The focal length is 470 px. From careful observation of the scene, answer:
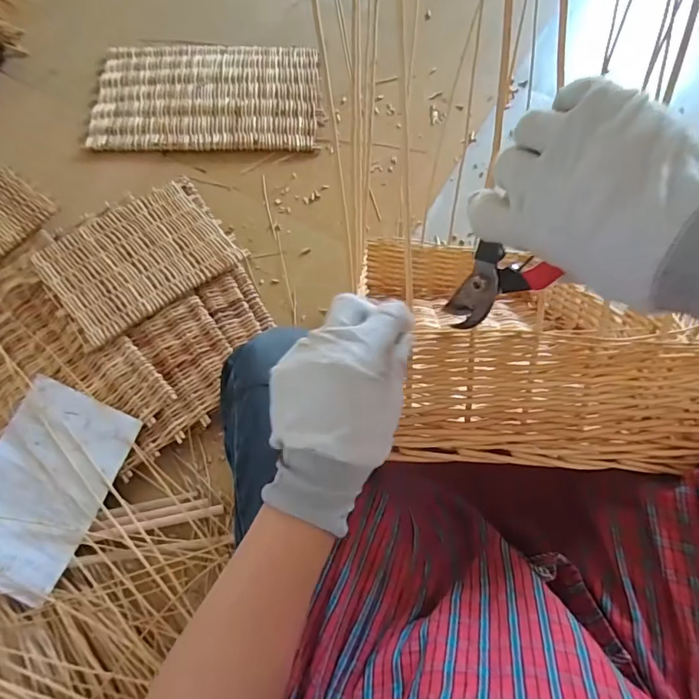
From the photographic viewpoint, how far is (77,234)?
0.916m

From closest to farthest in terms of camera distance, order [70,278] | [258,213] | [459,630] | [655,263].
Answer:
[655,263] → [459,630] → [70,278] → [258,213]

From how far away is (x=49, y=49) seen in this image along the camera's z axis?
117.5 cm

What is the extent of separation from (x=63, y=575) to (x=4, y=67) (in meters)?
1.186

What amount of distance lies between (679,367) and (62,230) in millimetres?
1044

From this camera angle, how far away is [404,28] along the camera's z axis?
44.80 inches

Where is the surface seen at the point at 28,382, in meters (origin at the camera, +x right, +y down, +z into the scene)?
(-0.571, 0.059, 0.836)

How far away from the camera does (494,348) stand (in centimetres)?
40.9

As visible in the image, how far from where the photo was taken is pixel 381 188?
40.35 inches

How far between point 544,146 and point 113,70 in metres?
1.235

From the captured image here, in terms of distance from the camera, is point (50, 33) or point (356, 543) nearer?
point (356, 543)

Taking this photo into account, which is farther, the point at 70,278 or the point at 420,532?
the point at 70,278

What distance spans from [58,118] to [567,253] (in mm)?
1433

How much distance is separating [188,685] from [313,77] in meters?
1.175

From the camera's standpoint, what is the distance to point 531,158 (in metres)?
0.256

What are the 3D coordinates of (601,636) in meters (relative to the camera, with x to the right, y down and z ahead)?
(0.214, 0.244, 0.399)

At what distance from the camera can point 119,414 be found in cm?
80.3

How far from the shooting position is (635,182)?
21.7 centimetres

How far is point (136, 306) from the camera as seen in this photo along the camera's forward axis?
0.860 meters

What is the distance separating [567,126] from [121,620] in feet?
2.851

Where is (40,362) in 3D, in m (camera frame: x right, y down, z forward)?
(-0.560, 0.023, 0.850)

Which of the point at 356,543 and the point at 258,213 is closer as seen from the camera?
the point at 356,543

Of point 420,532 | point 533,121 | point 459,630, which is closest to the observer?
point 533,121
